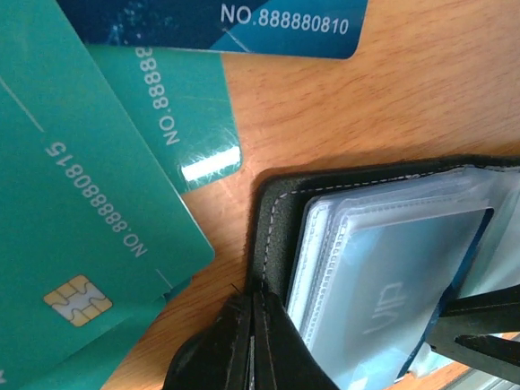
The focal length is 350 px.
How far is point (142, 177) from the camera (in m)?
0.06
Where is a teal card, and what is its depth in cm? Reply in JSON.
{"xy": [172, 91], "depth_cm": 6.2}
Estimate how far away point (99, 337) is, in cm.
7.7
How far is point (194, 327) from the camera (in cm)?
9.3
